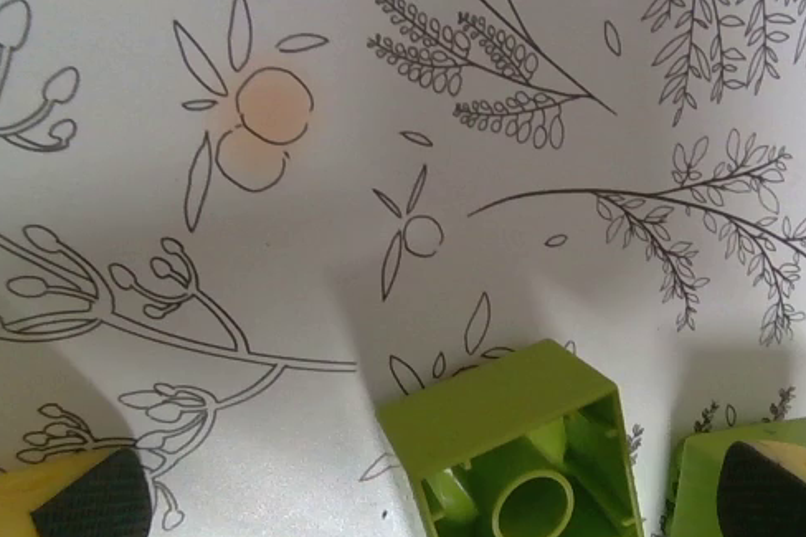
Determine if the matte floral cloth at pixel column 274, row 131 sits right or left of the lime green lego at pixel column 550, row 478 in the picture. left
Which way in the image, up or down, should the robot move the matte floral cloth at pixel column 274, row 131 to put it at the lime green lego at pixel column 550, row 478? down
